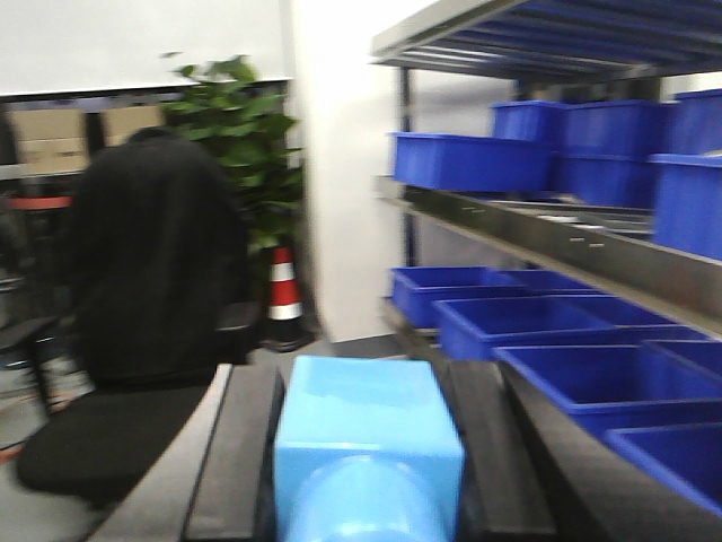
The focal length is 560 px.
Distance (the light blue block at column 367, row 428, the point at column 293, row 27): 272 cm
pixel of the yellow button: not in the image
